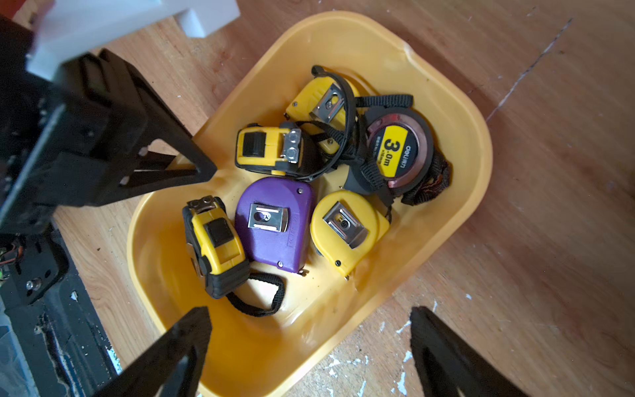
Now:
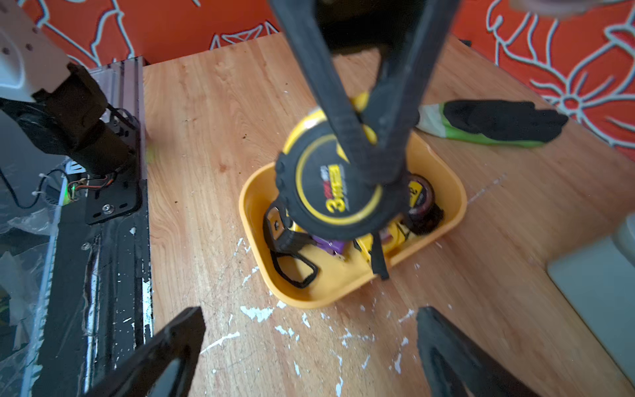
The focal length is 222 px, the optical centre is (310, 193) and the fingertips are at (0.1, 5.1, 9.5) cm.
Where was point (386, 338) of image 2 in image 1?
[383, 357]
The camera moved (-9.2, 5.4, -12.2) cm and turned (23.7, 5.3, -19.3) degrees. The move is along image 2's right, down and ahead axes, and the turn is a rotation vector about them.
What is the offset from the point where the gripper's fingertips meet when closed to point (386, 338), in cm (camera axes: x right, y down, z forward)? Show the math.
Same point in image 1: (383, 357)
Lens distortion: small
With the camera's turn undone = (383, 357) rotated by (-23.7, -5.3, 19.3) degrees = (285, 598)
Shift in y = 598 − 338 = 260 px
Pixels from centre = 598 − 193 = 405 px
Depth = (focal length × move down − pixels from centre × move ahead) / shift = (222 × 5.4 − 405 × (-12.2)) / 260 = (1198.8 − (-4941)) / 260 = 6139.8 / 260 = 23.6 cm
Right of the camera ≈ 8.1 cm
Down from the camera ≈ 14.4 cm
From the fingertips = (right, down, depth) − fingertips = (8.1, 14.4, 23.6) − (0.1, 5.1, 9.5) = (8.0, 9.3, 14.1) cm
Is that point where the fingertips would close? no
